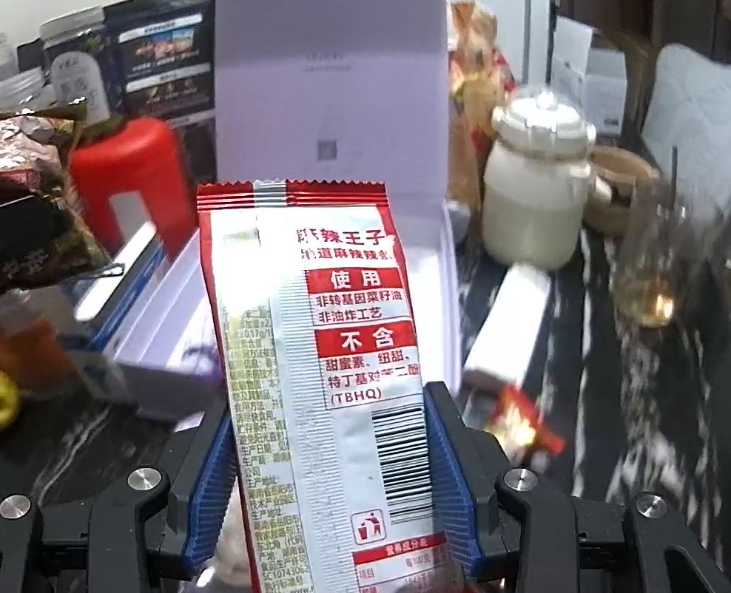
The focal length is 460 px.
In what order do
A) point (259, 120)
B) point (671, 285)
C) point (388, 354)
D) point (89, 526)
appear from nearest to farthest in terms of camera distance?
1. point (89, 526)
2. point (388, 354)
3. point (671, 285)
4. point (259, 120)

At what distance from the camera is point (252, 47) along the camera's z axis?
1.238ft

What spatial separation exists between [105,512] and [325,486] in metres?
0.05

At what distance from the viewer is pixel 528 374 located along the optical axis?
1.064 ft

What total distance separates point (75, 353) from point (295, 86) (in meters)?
0.30

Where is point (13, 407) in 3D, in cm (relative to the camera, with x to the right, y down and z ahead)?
(-27.0, 9.2, 26.9)

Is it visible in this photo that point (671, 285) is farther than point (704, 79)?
No

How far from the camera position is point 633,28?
108.58 inches

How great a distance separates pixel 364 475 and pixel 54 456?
0.29 metres

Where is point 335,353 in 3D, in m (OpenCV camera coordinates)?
(-0.007, 0.014, 0.111)

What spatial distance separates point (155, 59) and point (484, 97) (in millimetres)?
318

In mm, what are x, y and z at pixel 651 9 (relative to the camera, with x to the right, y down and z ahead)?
(2349, -2223, 2563)

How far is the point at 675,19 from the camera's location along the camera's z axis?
2319 millimetres

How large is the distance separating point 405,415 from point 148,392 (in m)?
0.24

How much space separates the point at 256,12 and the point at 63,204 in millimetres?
332

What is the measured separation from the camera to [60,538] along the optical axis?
6.0cm

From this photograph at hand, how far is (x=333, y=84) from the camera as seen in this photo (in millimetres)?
383

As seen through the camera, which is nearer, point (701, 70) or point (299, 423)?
point (299, 423)

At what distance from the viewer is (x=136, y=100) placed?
1.235 feet

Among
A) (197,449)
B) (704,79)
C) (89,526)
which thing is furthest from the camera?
(704,79)

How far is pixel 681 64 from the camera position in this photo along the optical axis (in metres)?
0.60

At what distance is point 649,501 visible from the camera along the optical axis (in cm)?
7.0
